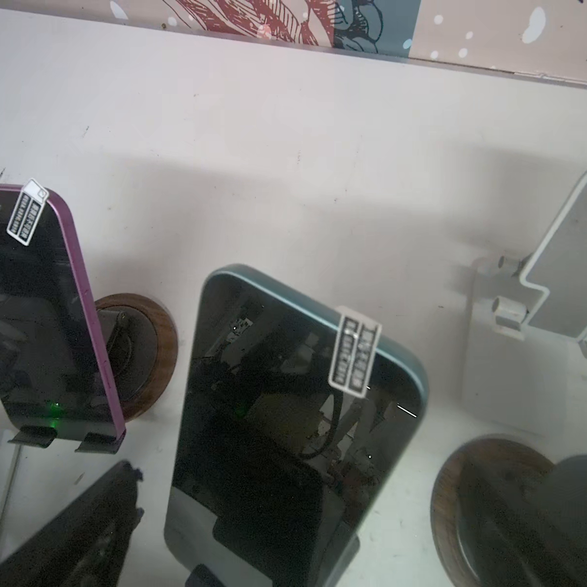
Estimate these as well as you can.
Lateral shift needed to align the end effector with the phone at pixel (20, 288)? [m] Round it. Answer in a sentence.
Measured left/right from the fingertips, the phone at pixel (20, 288) sits 0.14 m left.
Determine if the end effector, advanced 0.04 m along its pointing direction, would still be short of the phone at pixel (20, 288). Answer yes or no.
yes
